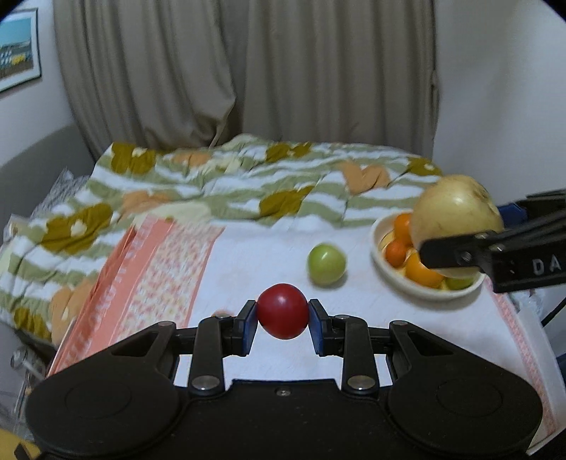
### depth from camera for the small red fruit at (282, 310)
I need it in cm. Format: JSON
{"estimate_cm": 13.6}

### distance camera the spot at (255, 262)
I need it in cm. Format: JSON
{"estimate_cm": 40.9}

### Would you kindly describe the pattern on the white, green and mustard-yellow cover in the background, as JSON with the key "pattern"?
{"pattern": "large leaf-like shapes"}

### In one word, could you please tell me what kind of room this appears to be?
Bedroom

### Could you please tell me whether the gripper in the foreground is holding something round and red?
Yes, it is.

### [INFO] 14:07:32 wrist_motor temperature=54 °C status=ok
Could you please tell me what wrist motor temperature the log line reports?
54 °C

